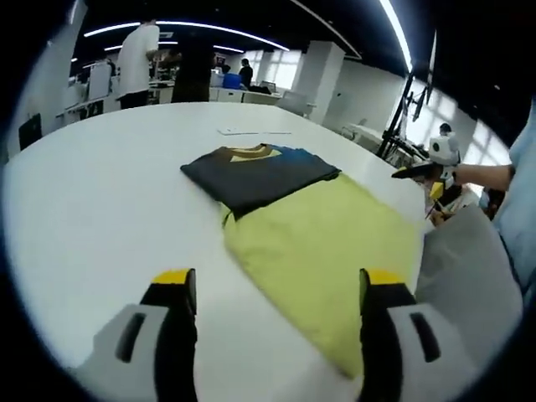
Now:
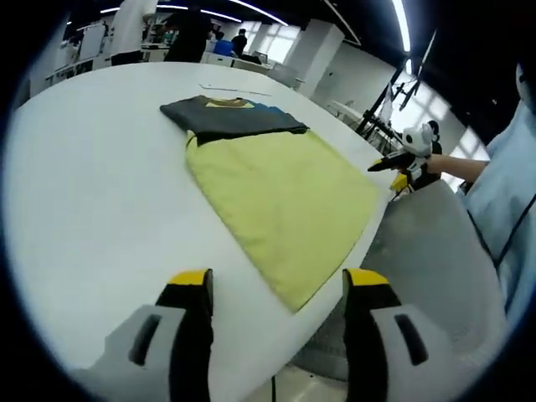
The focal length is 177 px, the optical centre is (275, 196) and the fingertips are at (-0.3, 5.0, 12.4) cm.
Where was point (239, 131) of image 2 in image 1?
[274, 194]
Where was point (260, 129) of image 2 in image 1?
[295, 185]
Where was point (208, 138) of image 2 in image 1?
[244, 210]
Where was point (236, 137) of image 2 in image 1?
[272, 202]
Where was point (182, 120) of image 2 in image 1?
[211, 186]
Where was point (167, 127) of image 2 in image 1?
[193, 193]
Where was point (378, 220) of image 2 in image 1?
[418, 262]
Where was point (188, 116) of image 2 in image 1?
[217, 181]
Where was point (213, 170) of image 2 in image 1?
[257, 255]
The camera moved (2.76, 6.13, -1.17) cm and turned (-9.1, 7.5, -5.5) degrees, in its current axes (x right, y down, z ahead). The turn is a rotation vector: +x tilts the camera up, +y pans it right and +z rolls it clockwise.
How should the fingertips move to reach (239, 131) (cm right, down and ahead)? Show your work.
Same point in image 1: (274, 194)
Lens distortion: too large to triangulate
Depth ≈ 27.8 cm
Right of the camera ≈ -6.1 cm
Down from the camera ≈ -10.9 cm
Offset = (right, down, depth) - fingertips = (-6.1, -10.9, 27.8) - (-0.3, 5.0, 12.4) = (-5.8, -15.9, 15.4) cm
Is that point where the fingertips would close? no
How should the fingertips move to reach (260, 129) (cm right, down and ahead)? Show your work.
Same point in image 1: (295, 185)
Lens distortion: too large to triangulate
Depth ≈ 32.2 cm
Right of the camera ≈ -2.8 cm
Down from the camera ≈ -13.0 cm
Offset = (right, down, depth) - fingertips = (-2.8, -13.0, 32.2) - (-0.3, 5.0, 12.4) = (-2.5, -18.0, 19.8) cm
Is that point where the fingertips would close? no
